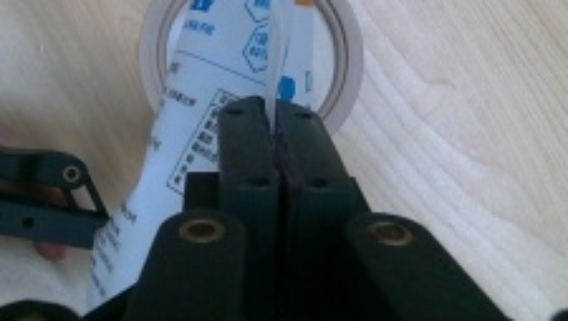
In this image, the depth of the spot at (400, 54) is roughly 29.7 cm.
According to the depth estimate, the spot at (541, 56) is 31.3 cm from the camera.
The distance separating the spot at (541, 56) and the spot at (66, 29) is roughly 25.3 cm.
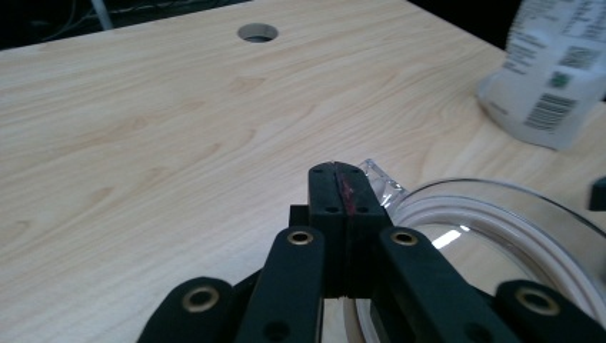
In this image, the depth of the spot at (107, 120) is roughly 26.4 cm.
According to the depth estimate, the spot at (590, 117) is 31.3 cm from the camera.
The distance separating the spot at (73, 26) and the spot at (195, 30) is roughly 142.5 cm.
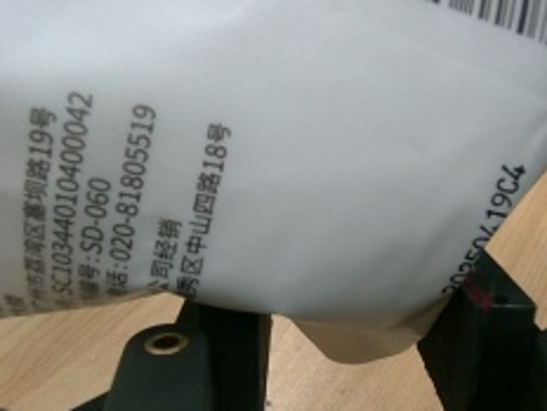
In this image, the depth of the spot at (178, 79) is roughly 5.5 cm.
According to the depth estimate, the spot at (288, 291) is 6.6 cm from the camera.
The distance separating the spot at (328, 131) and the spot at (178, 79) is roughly 1.7 cm.
